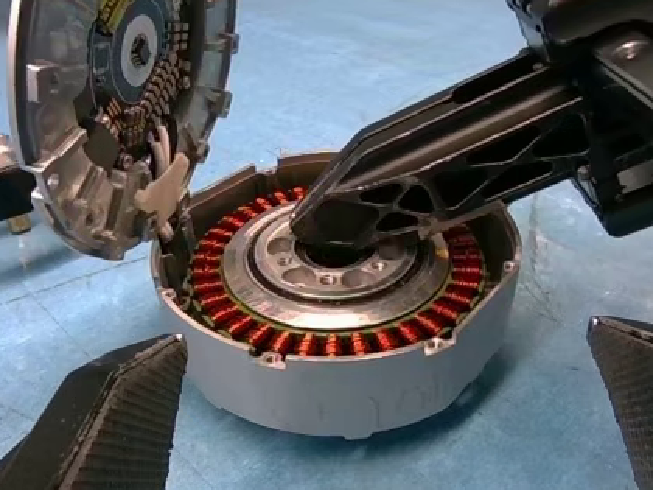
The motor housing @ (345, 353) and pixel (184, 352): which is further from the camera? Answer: the motor housing @ (345, 353)
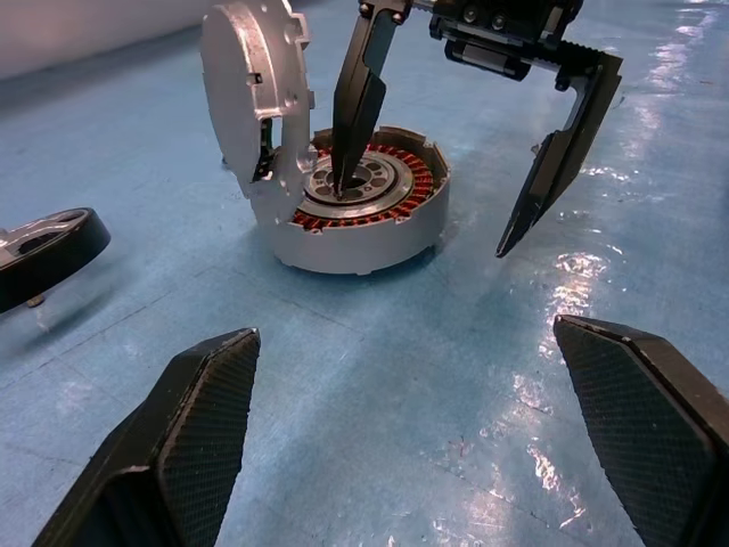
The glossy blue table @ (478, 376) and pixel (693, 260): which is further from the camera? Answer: pixel (693, 260)
